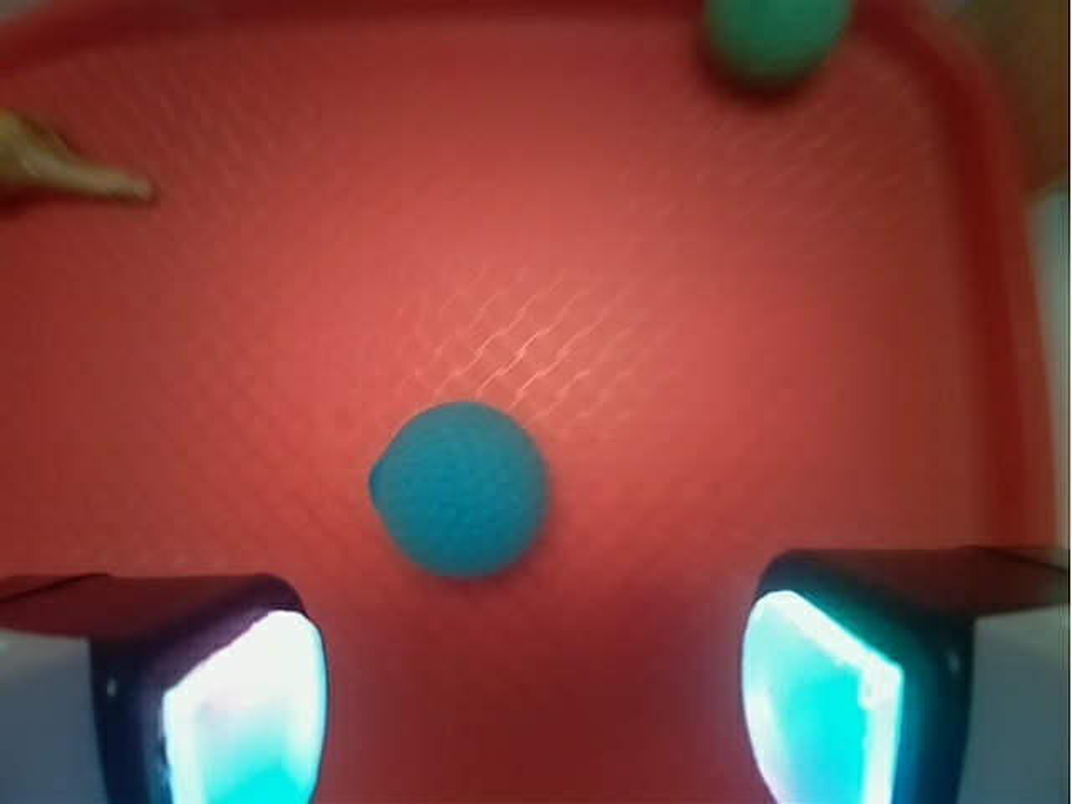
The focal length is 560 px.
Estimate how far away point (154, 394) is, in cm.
15.9
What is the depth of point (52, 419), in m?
0.16
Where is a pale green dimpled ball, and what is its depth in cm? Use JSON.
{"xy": [773, 42], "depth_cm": 15.0}
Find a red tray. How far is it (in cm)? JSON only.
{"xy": [749, 310], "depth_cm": 16.2}
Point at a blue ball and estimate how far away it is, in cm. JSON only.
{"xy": [459, 486], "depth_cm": 12.2}
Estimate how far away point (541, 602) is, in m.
0.15
